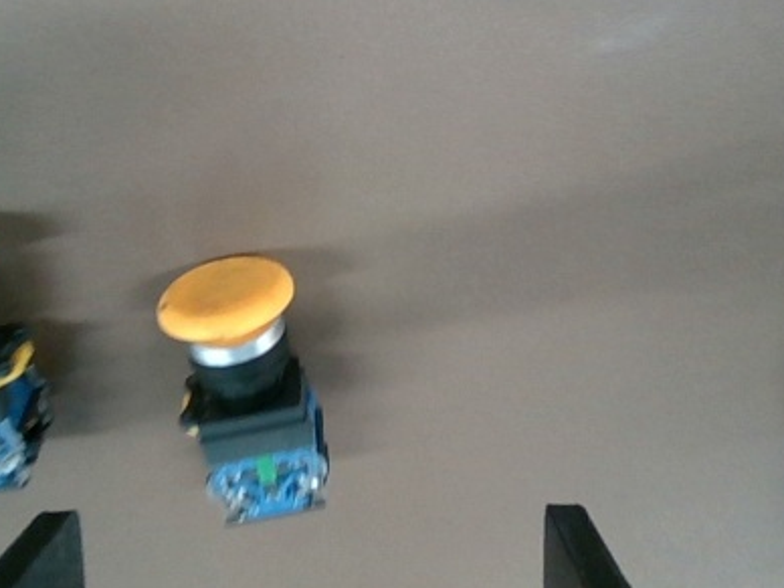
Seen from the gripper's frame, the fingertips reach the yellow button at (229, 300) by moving 1 in left, 1 in up and 2 in forward.
